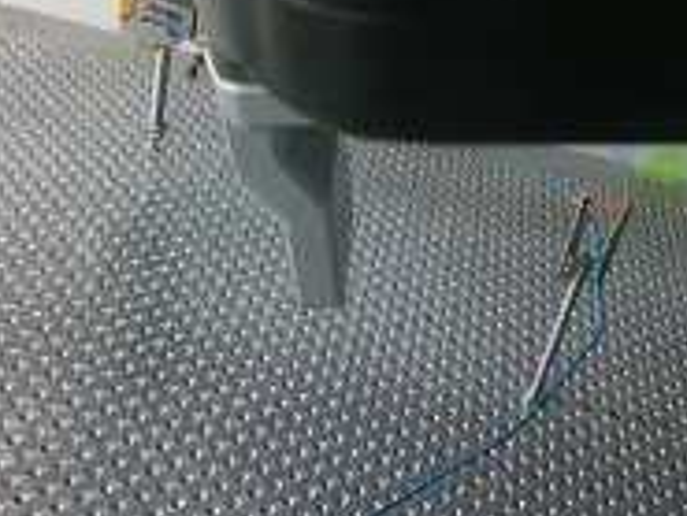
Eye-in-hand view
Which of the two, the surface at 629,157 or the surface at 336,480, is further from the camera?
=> The surface at 629,157.
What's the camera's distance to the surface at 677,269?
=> 967 mm.
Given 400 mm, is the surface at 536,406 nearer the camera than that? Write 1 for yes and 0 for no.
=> 0
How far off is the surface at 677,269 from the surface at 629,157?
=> 199 mm.
